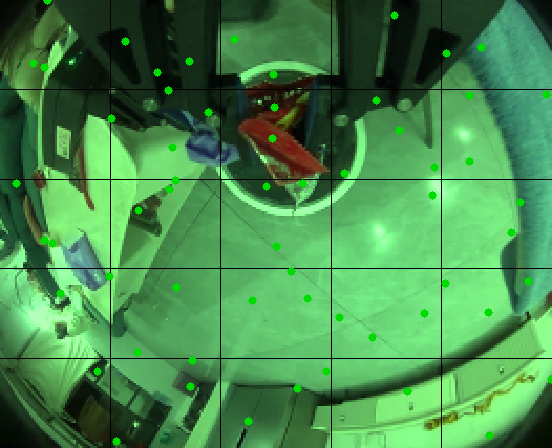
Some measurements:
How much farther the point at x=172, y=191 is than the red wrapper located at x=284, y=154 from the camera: 44.6cm.
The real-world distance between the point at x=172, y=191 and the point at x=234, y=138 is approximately 52.8cm.
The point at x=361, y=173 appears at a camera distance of 52.7cm.
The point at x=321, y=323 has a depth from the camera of 85.1cm.
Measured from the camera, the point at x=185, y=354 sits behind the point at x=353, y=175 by 145.2cm.
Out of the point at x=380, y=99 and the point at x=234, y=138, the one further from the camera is the point at x=234, y=138.
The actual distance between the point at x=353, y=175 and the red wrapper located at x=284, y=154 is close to 22.0cm.
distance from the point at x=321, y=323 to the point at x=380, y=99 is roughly 95.7cm
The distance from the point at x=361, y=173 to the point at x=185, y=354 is 233.9cm.
